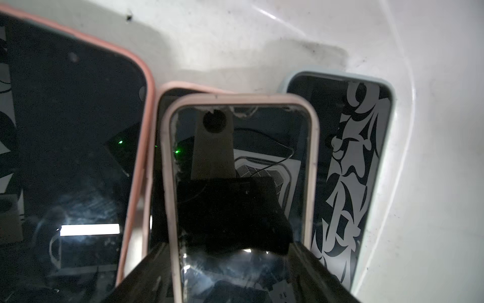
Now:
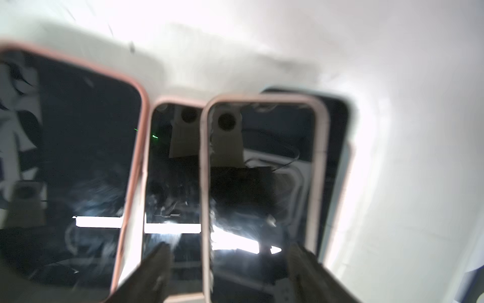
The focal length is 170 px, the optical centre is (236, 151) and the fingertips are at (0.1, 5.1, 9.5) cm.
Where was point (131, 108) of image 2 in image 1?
[132, 92]
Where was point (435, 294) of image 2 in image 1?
out of view
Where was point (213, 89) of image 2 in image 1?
[230, 74]
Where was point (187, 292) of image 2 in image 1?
out of view
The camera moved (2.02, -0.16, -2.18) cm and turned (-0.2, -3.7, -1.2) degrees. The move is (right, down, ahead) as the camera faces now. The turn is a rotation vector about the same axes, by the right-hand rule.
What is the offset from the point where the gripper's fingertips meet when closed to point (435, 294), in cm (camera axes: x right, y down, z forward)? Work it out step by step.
In image 1: out of view, so can't triangulate
Estimated depth ≈ 12.7 cm
Right of the camera ≈ 15.0 cm
Down from the camera ≈ 10.0 cm
From the fingertips = (right, down, depth) − fingertips = (15.0, 10.0, 12.7) − (0.1, 5.1, 9.5) = (14.9, 4.9, 3.2) cm
Would the fingertips close on that exact spot? no
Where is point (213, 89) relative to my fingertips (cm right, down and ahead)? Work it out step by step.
In image 1: (230, 74)
Lens distortion: small
Without the rotation = (230, 74) rotated by (0.2, 3.7, 1.2) degrees = (243, 73)
Parallax in x = 243 − 213 = 30 px
Pixels from centre = 243 − 236 = 7 px
Depth = (focal length × move right − pixels from centre × move ahead) / parallax = (170 × 2.02 − 7 × (-2.18)) / 30 = (343.4 − (-15.26)) / 30 = 358.66 / 30 = 12.0 cm
Right of the camera ≈ -1.6 cm
Down from the camera ≈ -4.1 cm
From the fingertips = (right, down, depth) − fingertips = (-1.6, -4.1, 12.0) − (0.1, 5.1, 9.5) = (-1.7, -9.2, 2.5) cm
Would the fingertips close on that exact spot? no
